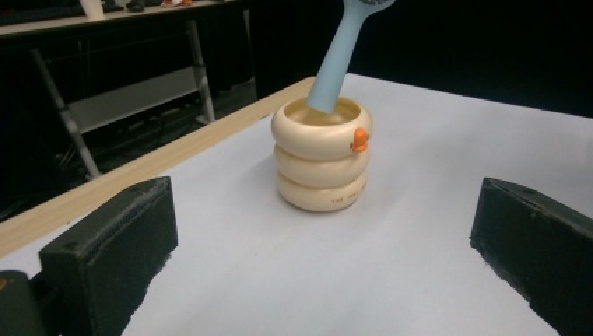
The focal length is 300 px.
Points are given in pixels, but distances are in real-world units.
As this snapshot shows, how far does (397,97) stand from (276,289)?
0.46 meters

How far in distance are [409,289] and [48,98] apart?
162.4 cm

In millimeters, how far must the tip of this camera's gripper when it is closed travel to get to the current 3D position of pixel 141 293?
67

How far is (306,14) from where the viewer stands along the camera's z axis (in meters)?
1.24

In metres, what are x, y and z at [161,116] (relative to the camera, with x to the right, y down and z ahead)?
(-0.962, -0.364, 2.159)

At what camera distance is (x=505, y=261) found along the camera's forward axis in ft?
0.25

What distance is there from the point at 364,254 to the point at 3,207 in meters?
1.71

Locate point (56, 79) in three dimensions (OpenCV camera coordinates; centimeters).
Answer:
(-111.6, -41.3, 140.1)

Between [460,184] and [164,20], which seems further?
[164,20]

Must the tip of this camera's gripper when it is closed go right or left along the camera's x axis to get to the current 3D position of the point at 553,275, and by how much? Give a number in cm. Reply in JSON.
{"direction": "right", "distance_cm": 4.6}

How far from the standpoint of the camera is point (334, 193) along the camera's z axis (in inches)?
12.14

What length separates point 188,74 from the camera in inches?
72.31

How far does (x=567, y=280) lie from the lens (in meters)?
0.06

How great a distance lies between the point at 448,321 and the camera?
22.8 centimetres

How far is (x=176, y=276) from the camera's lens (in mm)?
267

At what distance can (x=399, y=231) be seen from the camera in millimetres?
305

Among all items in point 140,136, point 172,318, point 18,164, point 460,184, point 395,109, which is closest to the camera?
point 172,318

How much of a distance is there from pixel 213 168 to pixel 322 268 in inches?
8.22

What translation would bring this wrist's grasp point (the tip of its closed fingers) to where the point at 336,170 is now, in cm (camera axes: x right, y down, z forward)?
(2.9, -0.5, 17.9)

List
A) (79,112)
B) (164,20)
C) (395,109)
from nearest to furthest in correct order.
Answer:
(395,109) → (164,20) → (79,112)

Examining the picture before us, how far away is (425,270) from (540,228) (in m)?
0.22

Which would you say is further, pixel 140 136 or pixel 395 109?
pixel 140 136

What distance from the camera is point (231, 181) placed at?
38.0 cm

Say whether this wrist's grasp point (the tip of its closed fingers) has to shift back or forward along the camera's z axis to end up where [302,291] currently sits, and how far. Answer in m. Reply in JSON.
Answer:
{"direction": "forward", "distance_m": 0.139}

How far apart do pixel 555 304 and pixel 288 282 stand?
0.22 metres

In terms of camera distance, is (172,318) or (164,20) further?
(164,20)

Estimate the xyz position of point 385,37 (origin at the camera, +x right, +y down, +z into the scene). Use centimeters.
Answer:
(25.2, -37.0, 85.6)
